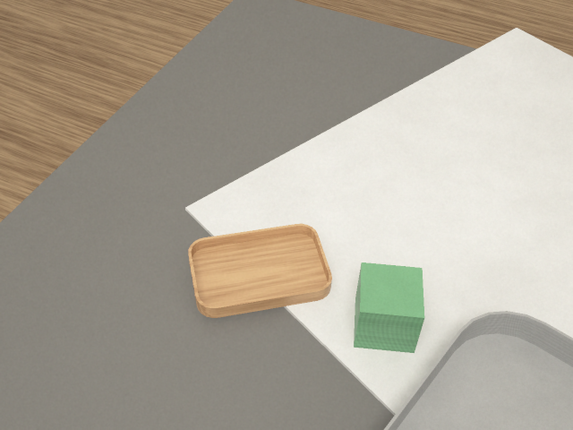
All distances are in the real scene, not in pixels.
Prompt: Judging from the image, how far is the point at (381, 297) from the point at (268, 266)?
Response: 87 mm

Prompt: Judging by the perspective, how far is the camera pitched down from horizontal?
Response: 47 degrees

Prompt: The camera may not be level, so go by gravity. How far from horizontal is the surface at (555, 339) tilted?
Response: 90 degrees

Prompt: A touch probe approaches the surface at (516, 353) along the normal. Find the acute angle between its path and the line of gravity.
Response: 0 degrees

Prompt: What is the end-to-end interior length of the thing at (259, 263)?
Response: 81 mm

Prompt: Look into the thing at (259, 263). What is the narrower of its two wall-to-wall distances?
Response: 53 mm

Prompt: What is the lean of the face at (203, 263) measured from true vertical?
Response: 90 degrees

